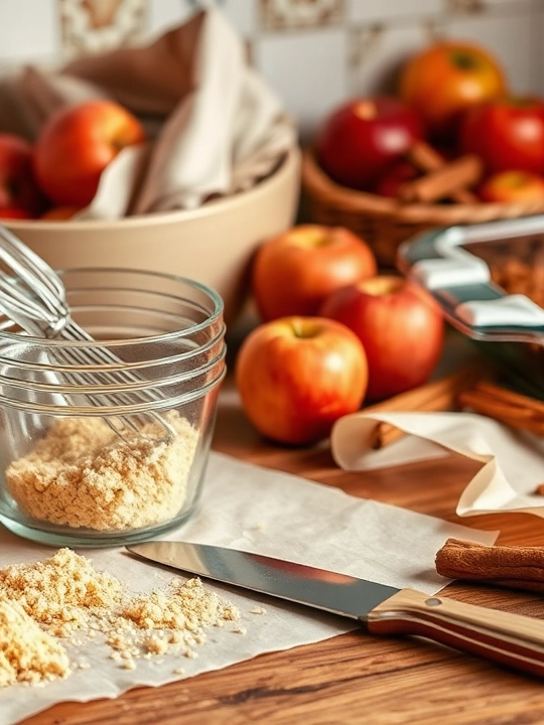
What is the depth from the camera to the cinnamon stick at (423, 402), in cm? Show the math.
Edge pixels: (370, 430), (486, 372)
True size across the line of sight ≈ 10.5 cm
Size in pixels = √((486 − 370)² + (430 − 372)²) = 130 px
Focal length ≈ 1340 px
Depth = focal length × true size / size in pixels = 1340 × 10.5 / 130 = 108.2 cm
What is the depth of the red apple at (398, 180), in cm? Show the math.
Edge pixels: (380, 195), (413, 164)
True size across the line of sight ≈ 4.5 cm
Size in pixels = √((413 − 380)² + (195 − 164)²) = 45 px
Depth = focal length × true size / size in pixels = 1340 × 4.5 / 45 = 134.0 cm
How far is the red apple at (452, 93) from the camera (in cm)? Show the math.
Edge pixels: (412, 106), (490, 53)
True size across the line of sight ≈ 10.1 cm
Size in pixels = √((490 − 412)² + (106 − 53)²) = 94 px
Depth = focal length × true size / size in pixels = 1340 × 10.1 / 94 = 144.0 cm
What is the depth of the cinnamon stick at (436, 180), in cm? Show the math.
Edge pixels: (402, 200), (481, 161)
True size across the line of sight ≈ 8.6 cm
Size in pixels = √((481 − 402)² + (200 − 161)²) = 88 px
Depth = focal length × true size / size in pixels = 1340 × 8.6 / 88 = 131.0 cm
